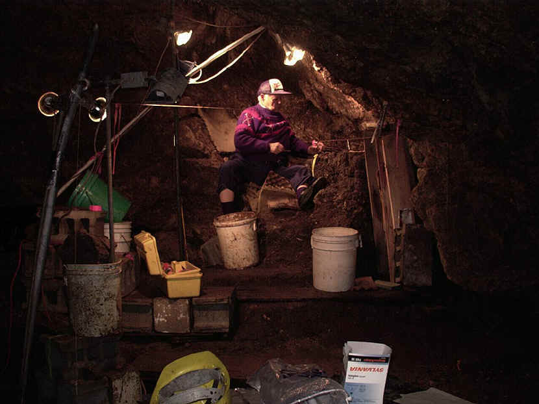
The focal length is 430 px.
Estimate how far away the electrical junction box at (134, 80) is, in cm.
411.7
